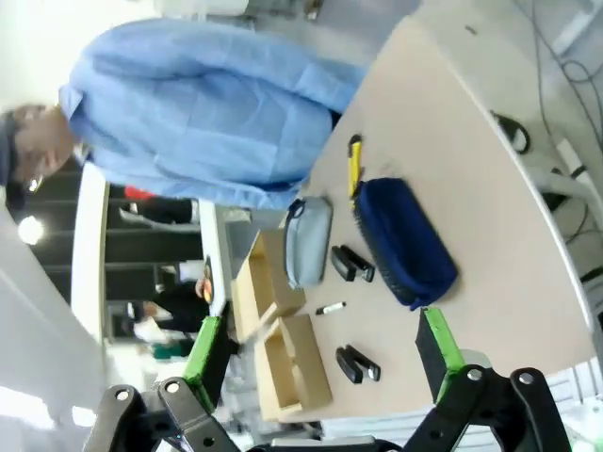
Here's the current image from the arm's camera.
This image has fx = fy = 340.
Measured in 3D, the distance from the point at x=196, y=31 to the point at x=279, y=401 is 97.3 cm.
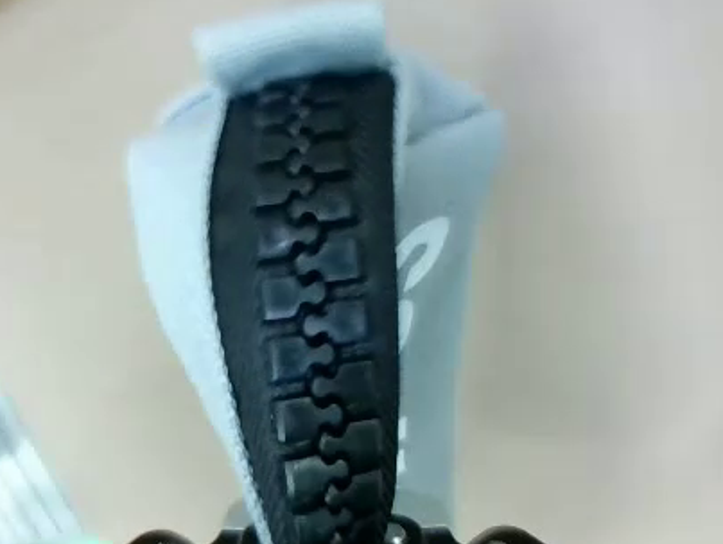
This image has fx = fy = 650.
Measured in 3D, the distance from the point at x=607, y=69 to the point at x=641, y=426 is 17.2 cm.
